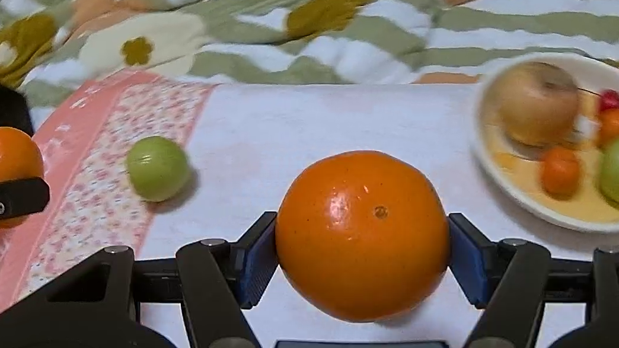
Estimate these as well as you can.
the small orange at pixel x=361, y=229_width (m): 0.050
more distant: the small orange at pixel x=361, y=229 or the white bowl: white bowl
